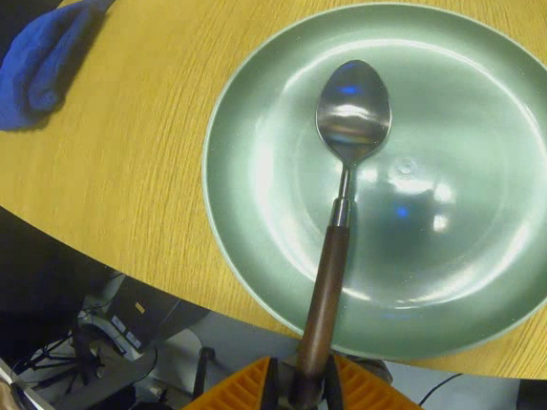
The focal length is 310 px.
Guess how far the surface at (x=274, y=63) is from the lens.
about 0.17 metres

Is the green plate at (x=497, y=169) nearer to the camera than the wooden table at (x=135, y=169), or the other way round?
the green plate

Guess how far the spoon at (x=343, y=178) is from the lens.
about 0.16 metres

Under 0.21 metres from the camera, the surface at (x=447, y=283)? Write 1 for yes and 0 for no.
1

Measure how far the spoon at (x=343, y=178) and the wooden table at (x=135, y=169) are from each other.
about 0.16 metres

